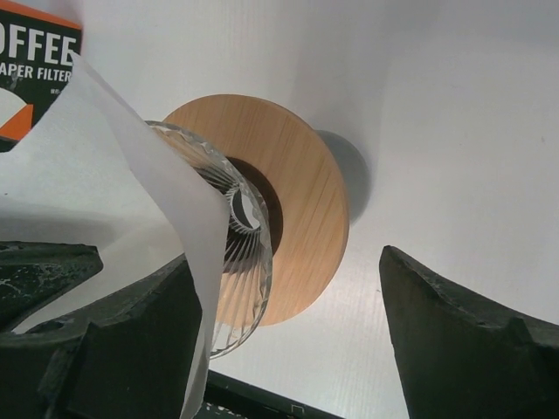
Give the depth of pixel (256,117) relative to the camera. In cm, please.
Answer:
17.4 centimetres, roughly.
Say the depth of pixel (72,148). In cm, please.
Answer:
Pixel (72,148) sits about 11.0 centimetres away.
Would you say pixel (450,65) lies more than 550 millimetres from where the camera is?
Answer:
No
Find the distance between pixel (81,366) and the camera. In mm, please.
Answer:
The depth is 62 millimetres.
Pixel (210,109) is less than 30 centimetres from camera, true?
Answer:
Yes
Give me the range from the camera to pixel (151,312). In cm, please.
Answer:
Looks like 9.1 centimetres.
